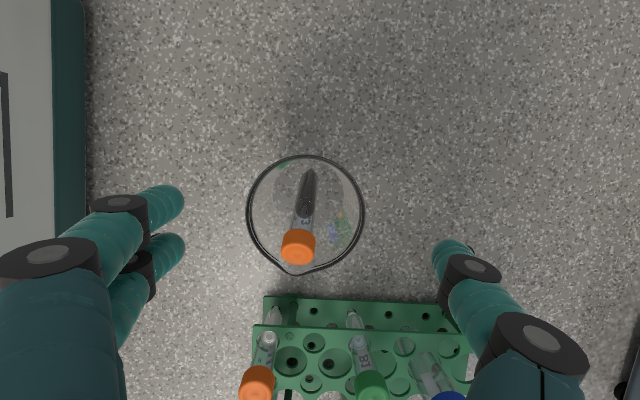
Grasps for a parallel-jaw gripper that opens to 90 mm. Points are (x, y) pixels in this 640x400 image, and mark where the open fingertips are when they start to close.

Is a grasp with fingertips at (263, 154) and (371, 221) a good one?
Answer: Yes

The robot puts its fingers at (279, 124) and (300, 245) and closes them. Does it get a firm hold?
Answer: No

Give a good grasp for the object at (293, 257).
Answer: [[241, 200], [372, 214]]

